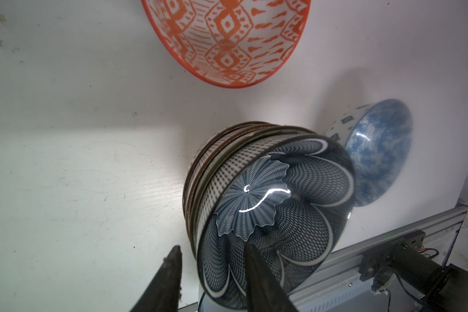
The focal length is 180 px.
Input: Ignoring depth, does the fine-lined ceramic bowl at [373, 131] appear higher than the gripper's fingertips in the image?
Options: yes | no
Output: yes
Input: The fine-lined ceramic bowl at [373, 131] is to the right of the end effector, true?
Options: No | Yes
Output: Yes
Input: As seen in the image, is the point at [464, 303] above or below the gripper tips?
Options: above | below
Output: below
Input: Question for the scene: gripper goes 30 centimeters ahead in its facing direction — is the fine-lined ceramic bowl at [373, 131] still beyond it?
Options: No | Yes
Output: No
